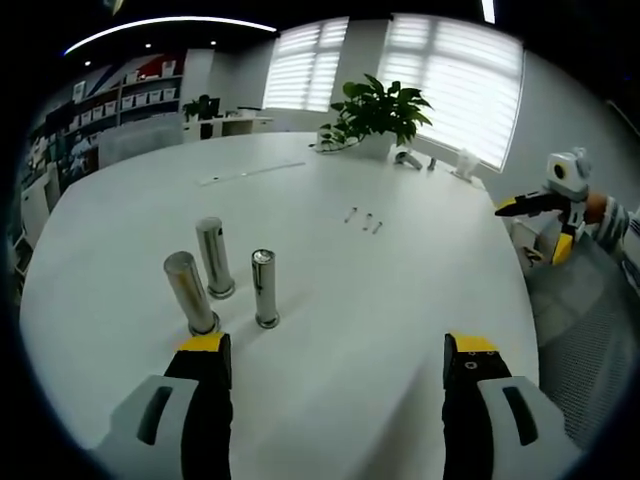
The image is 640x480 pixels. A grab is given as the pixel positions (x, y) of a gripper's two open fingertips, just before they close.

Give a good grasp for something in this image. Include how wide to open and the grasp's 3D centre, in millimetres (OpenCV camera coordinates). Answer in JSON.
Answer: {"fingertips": [[189, 264], [240, 253]], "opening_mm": 42, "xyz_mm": [-89, 11, 141]}

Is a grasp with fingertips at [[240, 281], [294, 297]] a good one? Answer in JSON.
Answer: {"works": true}

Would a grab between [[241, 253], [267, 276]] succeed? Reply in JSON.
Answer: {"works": false, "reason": "finger_hits_object"}

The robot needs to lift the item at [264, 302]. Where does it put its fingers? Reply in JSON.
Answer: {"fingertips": [[249, 309], [277, 276]]}

